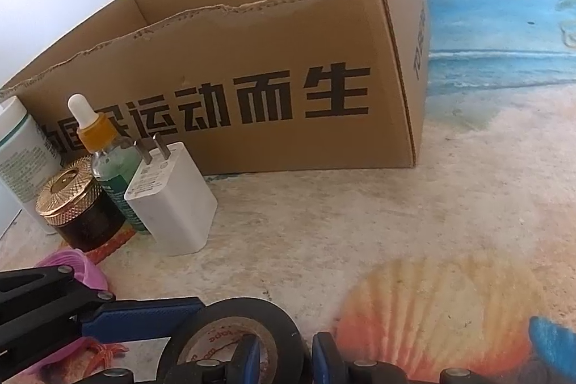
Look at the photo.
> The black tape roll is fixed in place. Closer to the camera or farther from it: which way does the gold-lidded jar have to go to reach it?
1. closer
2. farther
1
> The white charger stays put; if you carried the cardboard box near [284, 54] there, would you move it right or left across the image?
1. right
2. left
2
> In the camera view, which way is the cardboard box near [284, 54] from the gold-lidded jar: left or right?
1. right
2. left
1
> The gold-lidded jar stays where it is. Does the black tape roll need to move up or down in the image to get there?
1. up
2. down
1
